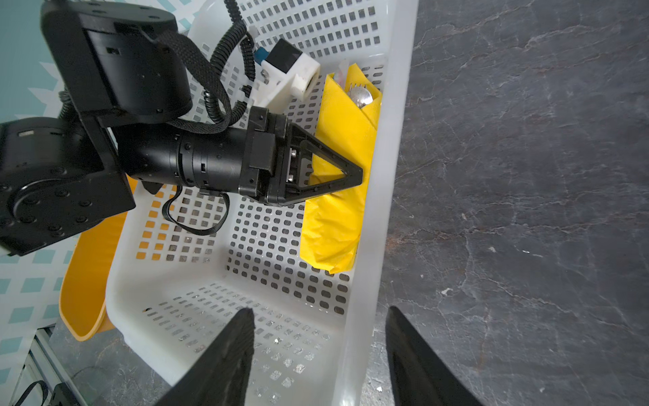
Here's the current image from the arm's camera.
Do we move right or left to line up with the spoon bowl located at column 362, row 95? I'd say right.
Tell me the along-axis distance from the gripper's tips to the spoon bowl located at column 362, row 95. Roughly 0.195 m ahead of the tips.
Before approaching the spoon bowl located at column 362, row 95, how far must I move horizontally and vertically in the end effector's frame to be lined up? Go 0.049 m to the right and 0.067 m up.
